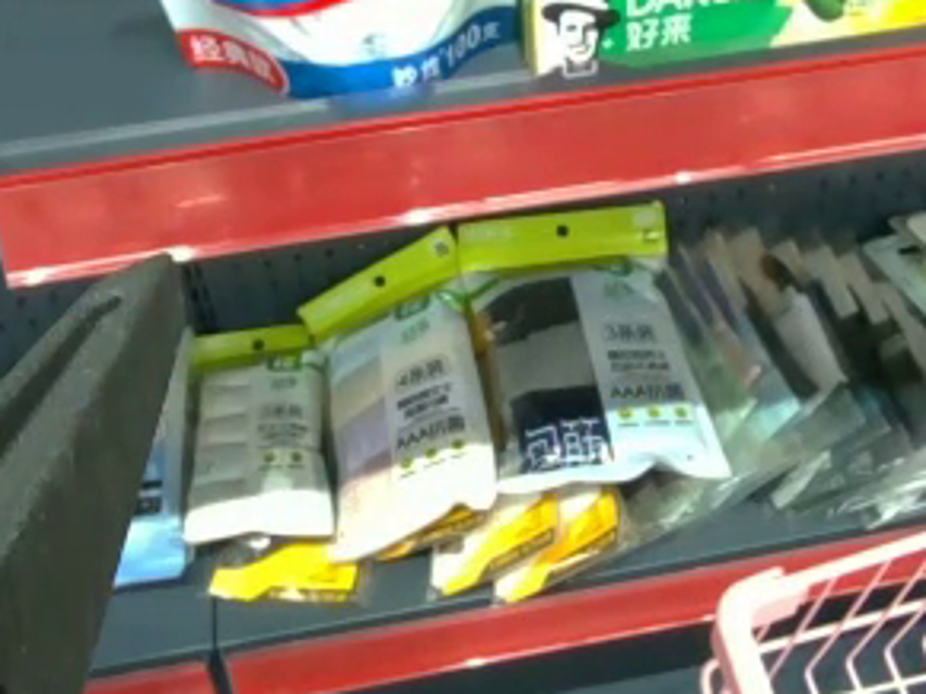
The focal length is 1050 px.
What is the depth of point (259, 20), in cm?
34.0
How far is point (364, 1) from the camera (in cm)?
33.4
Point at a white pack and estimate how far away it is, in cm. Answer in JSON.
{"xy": [256, 469], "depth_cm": 67.7}
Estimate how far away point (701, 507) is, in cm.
63.7
